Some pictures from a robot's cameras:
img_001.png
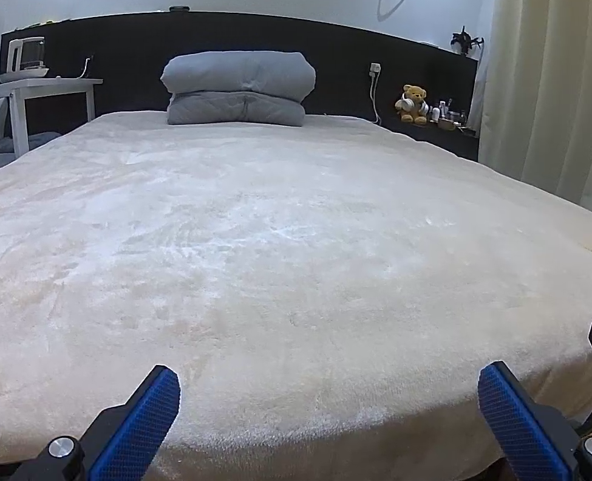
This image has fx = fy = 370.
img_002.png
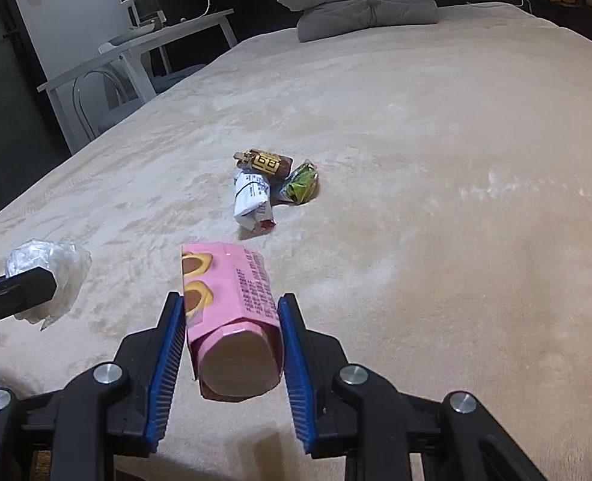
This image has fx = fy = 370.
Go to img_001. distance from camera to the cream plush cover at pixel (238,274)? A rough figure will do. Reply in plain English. 34 centimetres.
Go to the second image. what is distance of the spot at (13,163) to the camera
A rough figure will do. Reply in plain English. I'd estimate 125 centimetres.
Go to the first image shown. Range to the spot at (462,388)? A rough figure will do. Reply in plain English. It's 27 centimetres away.
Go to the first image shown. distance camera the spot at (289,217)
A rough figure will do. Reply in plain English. The camera is 49 centimetres from the spot at (289,217).
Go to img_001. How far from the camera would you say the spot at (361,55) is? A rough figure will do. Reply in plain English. It's 206 centimetres away.
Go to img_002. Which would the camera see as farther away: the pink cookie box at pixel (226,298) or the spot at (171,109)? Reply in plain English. The more distant is the spot at (171,109).
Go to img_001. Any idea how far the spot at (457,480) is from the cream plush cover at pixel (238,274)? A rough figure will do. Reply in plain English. Looks like 32 centimetres.
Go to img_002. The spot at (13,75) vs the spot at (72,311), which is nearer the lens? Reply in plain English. The closer one is the spot at (72,311).
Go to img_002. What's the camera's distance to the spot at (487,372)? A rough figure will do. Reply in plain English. I'd say 20 centimetres.
